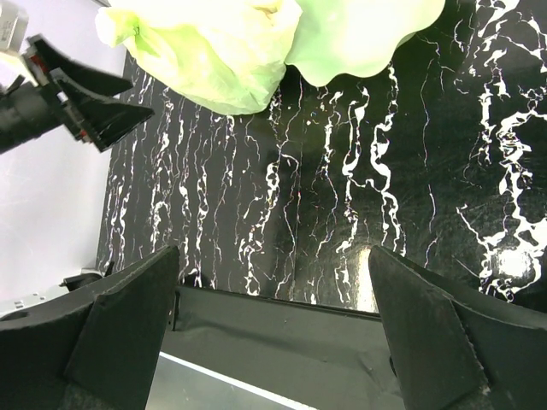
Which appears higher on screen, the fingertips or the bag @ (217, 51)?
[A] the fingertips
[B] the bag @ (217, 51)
[B] the bag @ (217, 51)
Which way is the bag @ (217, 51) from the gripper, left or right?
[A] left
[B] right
[A] left
